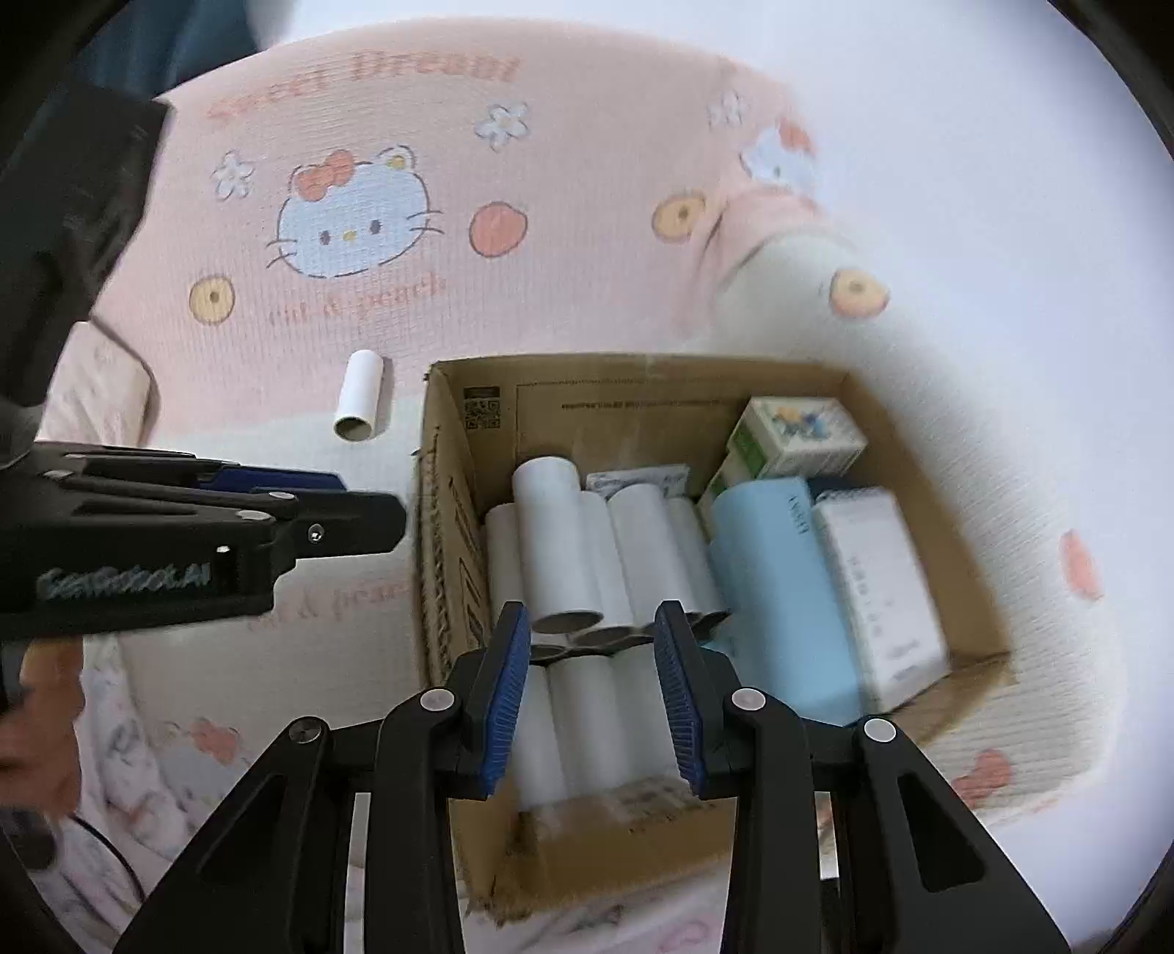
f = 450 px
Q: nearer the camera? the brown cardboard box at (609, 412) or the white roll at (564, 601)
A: the white roll
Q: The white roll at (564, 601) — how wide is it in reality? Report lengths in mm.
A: 41mm
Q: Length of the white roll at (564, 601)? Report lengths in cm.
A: 11cm
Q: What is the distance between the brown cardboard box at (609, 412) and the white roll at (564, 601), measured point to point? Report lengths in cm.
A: 13cm
